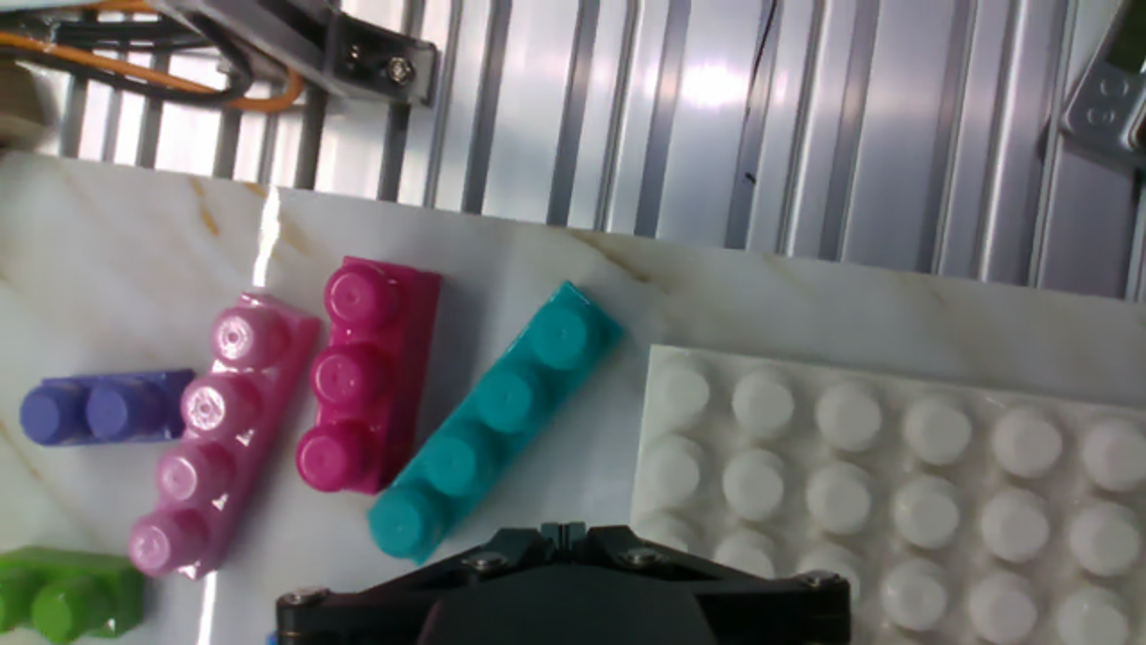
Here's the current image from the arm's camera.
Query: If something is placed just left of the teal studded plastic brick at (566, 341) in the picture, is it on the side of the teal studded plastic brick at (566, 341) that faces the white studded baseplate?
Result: No.
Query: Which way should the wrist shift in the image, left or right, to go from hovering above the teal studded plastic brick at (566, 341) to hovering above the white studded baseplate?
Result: Right.
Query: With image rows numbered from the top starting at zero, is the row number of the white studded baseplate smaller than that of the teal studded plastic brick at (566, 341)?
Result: No.
